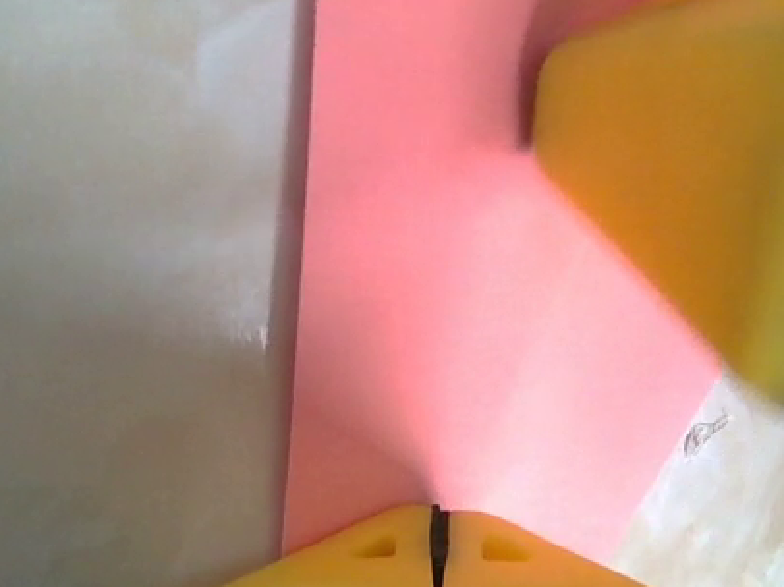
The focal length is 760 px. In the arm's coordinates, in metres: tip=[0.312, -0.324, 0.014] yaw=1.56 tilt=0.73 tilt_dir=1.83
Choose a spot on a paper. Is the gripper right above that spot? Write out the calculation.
Paper: pixel (445, 211)
Spot straight below the gripper: (423, 542)
Offset right in the picture ≈ 0.002 m
Offset up in the picture ≈ 0.042 m
Picture right, in the arm's axes = (cos(yaw), sin(yaw)) = (cos(1.56), sin(1.56)) = (0.011, 1.000)
Picture up, in the arm's axes = (-sin(yaw), cos(yaw)) = (-1.000, 0.011)
Move = offset right × picture right + offset up × picture up = 0.002 × (0.011, 1.000) + 0.042 × (-1.000, 0.011) = (-0.042, 0.002) m
Goal = tip + move = (0.312, -0.324) + (-0.042, 0.002) = (0.270, -0.322) m
Distance to move = √((-0.042)² + 0.002²) = 0.042 m
Lined up (within 0.02 m)? 0.042 ≥ 0.02, so no
